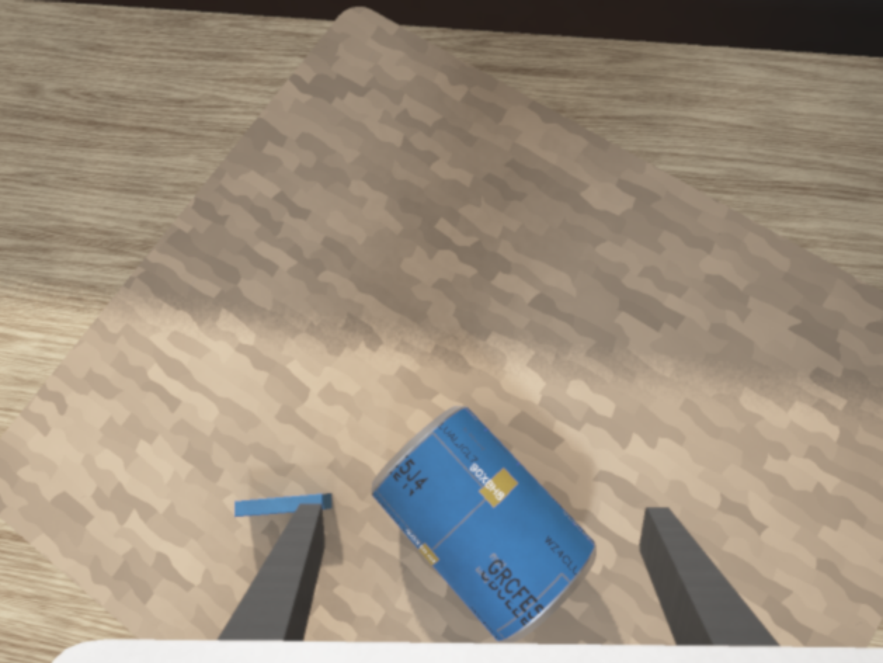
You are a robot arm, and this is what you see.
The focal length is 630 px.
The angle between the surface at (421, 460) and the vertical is 88 deg.
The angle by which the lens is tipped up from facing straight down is 14 deg.
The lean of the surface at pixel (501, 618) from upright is 47 deg.
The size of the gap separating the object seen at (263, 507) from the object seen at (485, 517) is 34mm.
